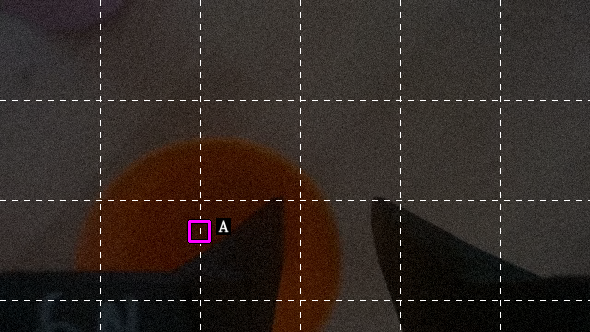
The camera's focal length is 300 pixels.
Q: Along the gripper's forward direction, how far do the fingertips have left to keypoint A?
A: 5.2 cm
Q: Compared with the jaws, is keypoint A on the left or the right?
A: Left
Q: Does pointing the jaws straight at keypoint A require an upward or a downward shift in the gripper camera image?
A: Down
